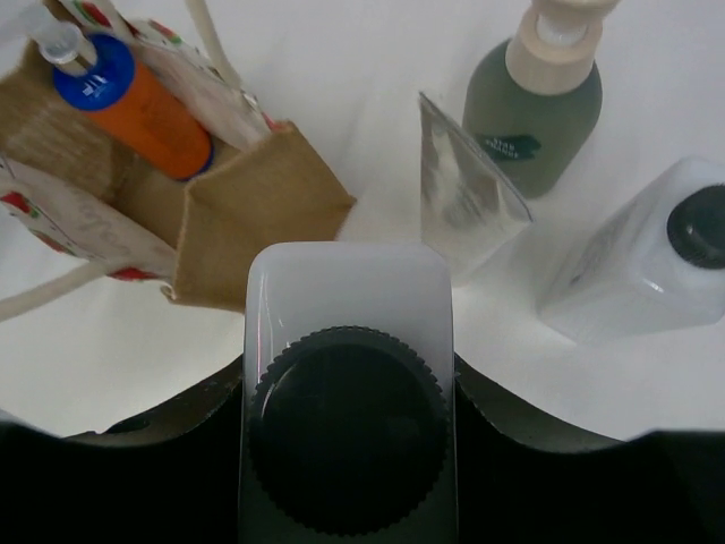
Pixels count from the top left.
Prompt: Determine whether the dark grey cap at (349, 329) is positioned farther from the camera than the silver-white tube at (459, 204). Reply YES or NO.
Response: NO

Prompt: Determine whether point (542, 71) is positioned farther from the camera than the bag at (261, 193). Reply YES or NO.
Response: NO

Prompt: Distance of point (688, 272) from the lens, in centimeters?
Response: 19.6 cm

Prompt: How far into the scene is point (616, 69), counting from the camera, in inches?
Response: 15.4 in

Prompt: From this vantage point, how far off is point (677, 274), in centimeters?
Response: 19.7 cm

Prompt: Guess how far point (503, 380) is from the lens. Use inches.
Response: 13.9 in

